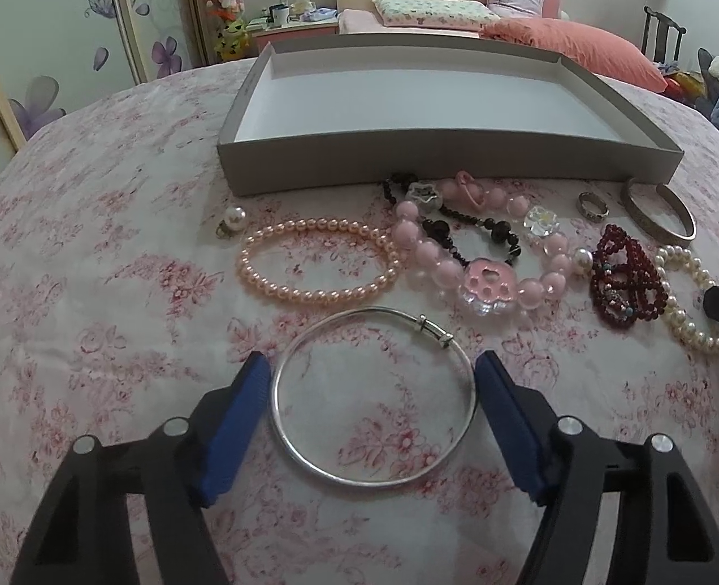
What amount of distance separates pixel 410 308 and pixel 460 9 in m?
1.981

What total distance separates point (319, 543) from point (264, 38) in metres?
2.038

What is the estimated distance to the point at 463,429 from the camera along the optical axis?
4.32 inches

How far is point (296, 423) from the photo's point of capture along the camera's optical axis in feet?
0.372

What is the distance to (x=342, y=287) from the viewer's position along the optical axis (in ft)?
0.475

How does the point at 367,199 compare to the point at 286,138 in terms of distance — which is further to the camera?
the point at 367,199

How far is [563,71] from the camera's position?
0.281m

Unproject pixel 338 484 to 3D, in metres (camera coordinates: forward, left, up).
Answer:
(0.101, 0.007, -0.063)

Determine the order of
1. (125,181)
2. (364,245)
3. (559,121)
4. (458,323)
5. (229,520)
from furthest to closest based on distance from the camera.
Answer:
1. (559,121)
2. (125,181)
3. (364,245)
4. (458,323)
5. (229,520)

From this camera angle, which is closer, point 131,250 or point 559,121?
point 131,250

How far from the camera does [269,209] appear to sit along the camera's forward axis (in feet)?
0.569

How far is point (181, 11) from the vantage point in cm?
126.3

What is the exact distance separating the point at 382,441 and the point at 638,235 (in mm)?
188

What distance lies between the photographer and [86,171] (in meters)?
0.216

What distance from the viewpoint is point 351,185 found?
7.14 inches

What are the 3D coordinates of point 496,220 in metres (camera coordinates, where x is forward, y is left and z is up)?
(0.166, -0.070, 0.036)

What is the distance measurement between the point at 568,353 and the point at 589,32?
4.828ft

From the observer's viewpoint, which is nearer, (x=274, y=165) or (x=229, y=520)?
(x=229, y=520)

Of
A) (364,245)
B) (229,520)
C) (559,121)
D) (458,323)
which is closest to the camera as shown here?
(229,520)

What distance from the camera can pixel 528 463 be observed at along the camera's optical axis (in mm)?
67

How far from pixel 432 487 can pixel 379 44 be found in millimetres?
353

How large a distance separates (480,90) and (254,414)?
30.1 centimetres

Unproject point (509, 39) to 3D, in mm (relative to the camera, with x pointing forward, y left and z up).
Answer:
(997, -580, 983)
